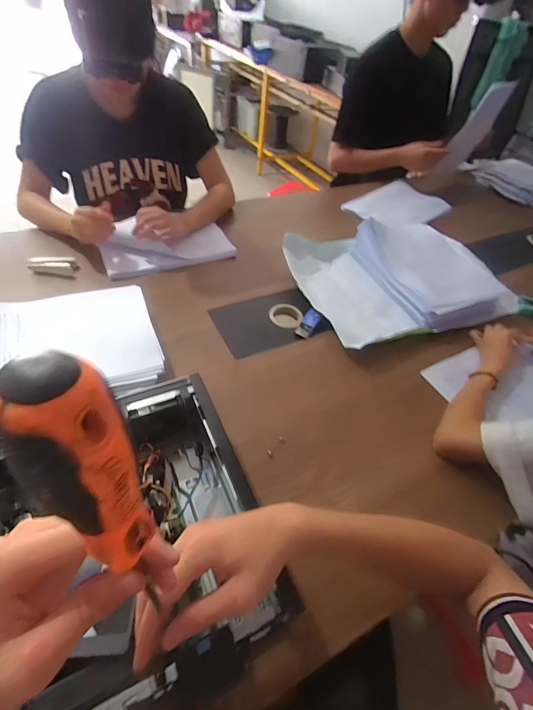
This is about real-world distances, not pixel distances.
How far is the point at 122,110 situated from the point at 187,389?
787mm

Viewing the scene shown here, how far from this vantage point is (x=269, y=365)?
0.650 m

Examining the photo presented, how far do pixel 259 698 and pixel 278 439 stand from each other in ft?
0.964

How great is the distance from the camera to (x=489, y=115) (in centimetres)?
129.4

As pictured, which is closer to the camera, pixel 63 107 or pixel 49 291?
pixel 49 291

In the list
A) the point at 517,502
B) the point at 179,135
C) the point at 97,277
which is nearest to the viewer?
the point at 517,502

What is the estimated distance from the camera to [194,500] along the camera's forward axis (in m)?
0.483

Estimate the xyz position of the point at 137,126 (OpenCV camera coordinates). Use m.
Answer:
(-0.325, -0.577, 0.905)

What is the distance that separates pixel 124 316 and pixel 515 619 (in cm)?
63.2

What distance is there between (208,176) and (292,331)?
58.6cm

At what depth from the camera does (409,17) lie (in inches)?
54.07

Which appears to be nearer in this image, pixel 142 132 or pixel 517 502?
pixel 517 502

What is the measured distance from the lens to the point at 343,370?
2.106 ft

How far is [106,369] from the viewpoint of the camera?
1.872ft

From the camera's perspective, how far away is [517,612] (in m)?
0.310

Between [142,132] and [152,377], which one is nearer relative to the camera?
[152,377]

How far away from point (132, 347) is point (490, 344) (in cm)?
69.5

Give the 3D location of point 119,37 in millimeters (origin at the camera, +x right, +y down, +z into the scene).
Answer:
(-307, -663, 750)

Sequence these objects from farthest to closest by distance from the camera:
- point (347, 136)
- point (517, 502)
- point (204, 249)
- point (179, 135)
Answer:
point (347, 136), point (179, 135), point (204, 249), point (517, 502)

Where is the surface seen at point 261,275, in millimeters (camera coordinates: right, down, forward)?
(-11, -185, 837)

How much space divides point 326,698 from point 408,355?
0.558 meters

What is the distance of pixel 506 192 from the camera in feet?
4.709

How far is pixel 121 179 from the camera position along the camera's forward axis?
971 mm
